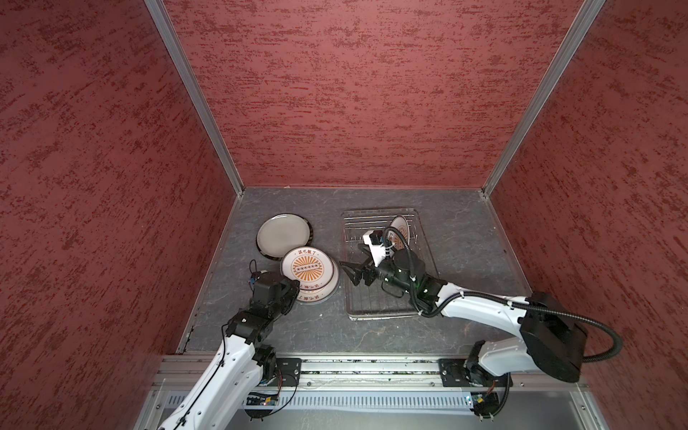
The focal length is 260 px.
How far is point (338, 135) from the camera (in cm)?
105.4
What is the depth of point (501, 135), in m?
1.07
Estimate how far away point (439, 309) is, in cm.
57.3
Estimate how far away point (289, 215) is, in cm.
109.5
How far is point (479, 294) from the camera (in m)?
0.54
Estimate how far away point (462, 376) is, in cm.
74.3
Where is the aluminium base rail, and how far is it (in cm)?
(364, 378), 74.5 cm
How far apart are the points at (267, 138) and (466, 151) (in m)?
0.85
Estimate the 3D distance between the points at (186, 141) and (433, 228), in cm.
98.7
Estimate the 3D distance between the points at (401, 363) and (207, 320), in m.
0.63
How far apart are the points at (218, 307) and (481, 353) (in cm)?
81.7
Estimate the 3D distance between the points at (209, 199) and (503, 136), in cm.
121.8
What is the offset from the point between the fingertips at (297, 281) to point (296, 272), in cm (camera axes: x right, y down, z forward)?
-0.7, -2.4, 2.2
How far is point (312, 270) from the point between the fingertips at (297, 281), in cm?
6.9
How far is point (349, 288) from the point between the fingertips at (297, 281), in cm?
18.4
